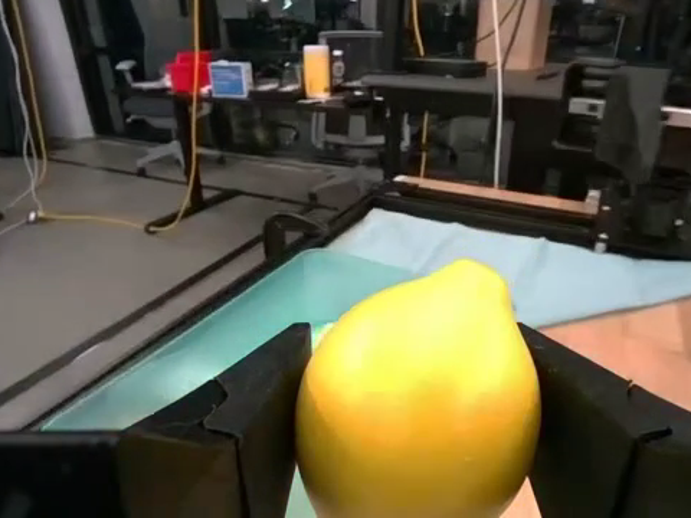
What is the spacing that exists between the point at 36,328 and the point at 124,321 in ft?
1.11

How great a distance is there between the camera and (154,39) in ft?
12.29

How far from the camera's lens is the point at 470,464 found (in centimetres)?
6.8

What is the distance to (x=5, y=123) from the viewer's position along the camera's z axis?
3675 millimetres

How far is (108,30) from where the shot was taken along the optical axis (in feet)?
13.12

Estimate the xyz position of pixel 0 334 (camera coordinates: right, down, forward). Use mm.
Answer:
(-1342, 295, 1855)

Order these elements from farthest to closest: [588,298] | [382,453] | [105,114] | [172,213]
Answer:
[105,114], [172,213], [588,298], [382,453]

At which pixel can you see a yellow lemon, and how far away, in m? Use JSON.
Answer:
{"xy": [421, 389], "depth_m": 0.068}

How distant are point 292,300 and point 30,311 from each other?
6.718 feet

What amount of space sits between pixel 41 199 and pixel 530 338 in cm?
376.2

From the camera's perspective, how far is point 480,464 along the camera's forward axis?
6.8 centimetres

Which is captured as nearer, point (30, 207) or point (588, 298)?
point (588, 298)

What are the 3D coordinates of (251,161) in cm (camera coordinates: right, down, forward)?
(-78.7, -81.6, 396.2)

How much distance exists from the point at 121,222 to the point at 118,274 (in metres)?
0.68

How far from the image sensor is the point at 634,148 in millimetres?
258

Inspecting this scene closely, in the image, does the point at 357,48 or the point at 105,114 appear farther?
the point at 105,114

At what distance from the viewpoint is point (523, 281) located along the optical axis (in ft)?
1.61

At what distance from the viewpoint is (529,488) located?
10.76 inches
